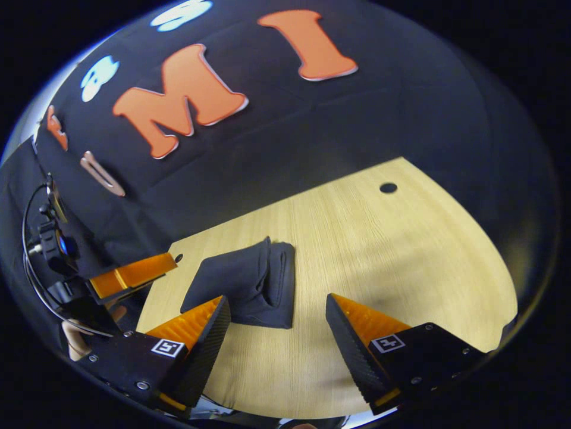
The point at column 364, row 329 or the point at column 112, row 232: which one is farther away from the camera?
the point at column 112, row 232
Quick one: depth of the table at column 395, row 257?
approx. 13.4 inches
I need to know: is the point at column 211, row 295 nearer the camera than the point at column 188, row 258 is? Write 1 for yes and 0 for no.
1
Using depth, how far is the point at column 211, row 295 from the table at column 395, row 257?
approx. 17.6 inches
